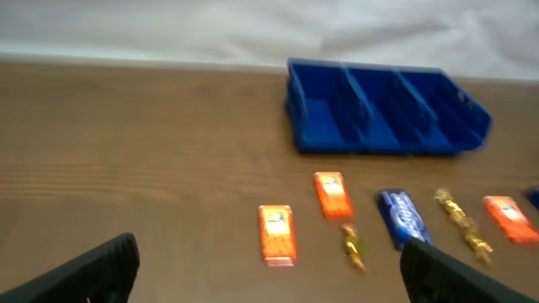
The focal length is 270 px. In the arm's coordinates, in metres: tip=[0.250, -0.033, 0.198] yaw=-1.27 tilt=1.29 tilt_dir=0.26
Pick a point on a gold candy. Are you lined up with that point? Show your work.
Gold candy: pixel (482, 248)
Going straight down, the gripper lands: below the image
Gap right in the image ≈ 0.292 m
Gap up in the image ≈ 0.135 m
Image right, in the arm's axes = (cos(yaw), sin(yaw)) = (cos(-1.27), sin(-1.27)) = (0.296, -0.955)
Image up, in the arm's axes = (-sin(yaw), cos(yaw)) = (0.955, 0.296)
Move = gap right × image right + gap up × image up = 0.292 × (0.296, -0.955) + 0.135 × (0.955, 0.296) = (0.215, -0.239) m
Goal = tip + move = (0.250, -0.033) + (0.215, -0.239) = (0.465, -0.272) m
Length of the move = √(0.215² + (-0.239)²) = 0.321 m
Lined up (within 0.02 m)? 0.321 ≥ 0.02, so no
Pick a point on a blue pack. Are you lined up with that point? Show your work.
Blue pack: pixel (402, 220)
Going straight down, the gripper lands: below the image
Gap right in the image ≈ 0.186 m
Gap up in the image ≈ 0.150 m
Image right, in the arm's axes = (cos(yaw), sin(yaw)) = (cos(-1.27), sin(-1.27)) = (0.296, -0.955)
Image up, in the arm's axes = (-sin(yaw), cos(yaw)) = (0.955, 0.296)
Move = gap right × image right + gap up × image up = 0.186 × (0.296, -0.955) + 0.150 × (0.955, 0.296) = (0.198, -0.133) m
Goal = tip + move = (0.250, -0.033) + (0.198, -0.133) = (0.448, -0.166) m
Length of the move = √(0.198² + (-0.133)²) = 0.239 m
Lined up (within 0.02 m)? 0.239 ≥ 0.02, so no
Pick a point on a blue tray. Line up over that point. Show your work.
Blue tray: pixel (365, 108)
Going straight down, the gripper lands: below the image
Gap right in the image ≈ 0.146 m
Gap up in the image ≈ 0.292 m
Image right, in the arm's axes = (cos(yaw), sin(yaw)) = (cos(-1.27), sin(-1.27)) = (0.296, -0.955)
Image up, in the arm's axes = (-sin(yaw), cos(yaw)) = (0.955, 0.296)
Move = gap right × image right + gap up × image up = 0.146 × (0.296, -0.955) + 0.292 × (0.955, 0.296) = (0.322, -0.053) m
Goal = tip + move = (0.250, -0.033) + (0.322, -0.053) = (0.572, -0.086) m
Length of the move = √(0.322² + (-0.053)²) = 0.326 m
Lined up to begin with (within 0.02 m)? 0.326 ≥ 0.02, so no
